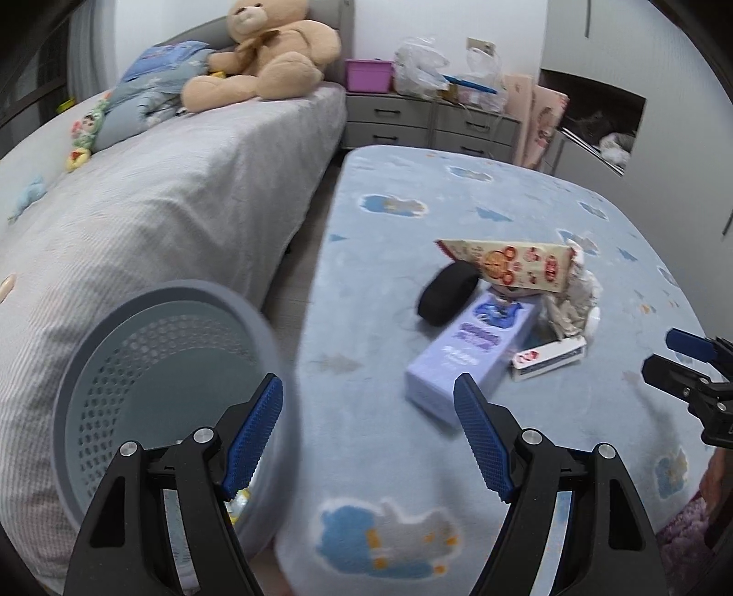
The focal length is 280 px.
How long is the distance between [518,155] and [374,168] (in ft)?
4.271

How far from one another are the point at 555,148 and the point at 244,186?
59.05 inches

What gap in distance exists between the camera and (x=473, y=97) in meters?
1.062

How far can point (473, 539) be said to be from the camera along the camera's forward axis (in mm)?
121

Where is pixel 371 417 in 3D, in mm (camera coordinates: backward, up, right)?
(-175, -68, 2)

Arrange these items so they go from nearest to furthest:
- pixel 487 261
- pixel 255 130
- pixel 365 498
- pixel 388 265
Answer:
pixel 365 498 < pixel 487 261 < pixel 388 265 < pixel 255 130

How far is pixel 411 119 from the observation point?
1181mm

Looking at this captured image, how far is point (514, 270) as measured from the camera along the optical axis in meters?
0.186

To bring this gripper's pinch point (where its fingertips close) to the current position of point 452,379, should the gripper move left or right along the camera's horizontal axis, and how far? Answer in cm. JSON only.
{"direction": "right", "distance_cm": 4.8}

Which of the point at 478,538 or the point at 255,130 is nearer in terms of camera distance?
the point at 478,538

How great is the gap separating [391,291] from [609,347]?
0.241 meters

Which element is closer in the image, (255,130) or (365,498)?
(365,498)

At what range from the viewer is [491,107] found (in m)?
1.061

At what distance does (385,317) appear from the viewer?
8.96 inches

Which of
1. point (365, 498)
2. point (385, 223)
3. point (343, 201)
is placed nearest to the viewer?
point (365, 498)

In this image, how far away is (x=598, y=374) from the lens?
19.5cm

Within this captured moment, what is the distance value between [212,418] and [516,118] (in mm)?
1738

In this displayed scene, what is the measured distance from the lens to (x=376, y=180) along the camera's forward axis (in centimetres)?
39.0

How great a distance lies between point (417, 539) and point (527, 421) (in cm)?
11.4

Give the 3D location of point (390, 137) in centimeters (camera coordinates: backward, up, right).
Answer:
(-127.4, 92.0, 11.5)

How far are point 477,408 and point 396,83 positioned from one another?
1.506 metres

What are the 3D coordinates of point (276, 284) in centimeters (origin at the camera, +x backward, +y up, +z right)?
(-82.0, 8.6, -27.7)

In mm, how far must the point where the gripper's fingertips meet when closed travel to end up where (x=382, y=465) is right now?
64

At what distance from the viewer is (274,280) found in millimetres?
829

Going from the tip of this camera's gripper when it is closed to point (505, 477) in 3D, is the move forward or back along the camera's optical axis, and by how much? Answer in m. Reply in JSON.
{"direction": "back", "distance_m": 0.070}

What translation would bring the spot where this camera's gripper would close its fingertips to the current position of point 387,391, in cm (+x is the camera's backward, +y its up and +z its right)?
(-5.7, -1.9, 1.3)

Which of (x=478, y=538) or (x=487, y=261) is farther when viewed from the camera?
(x=487, y=261)
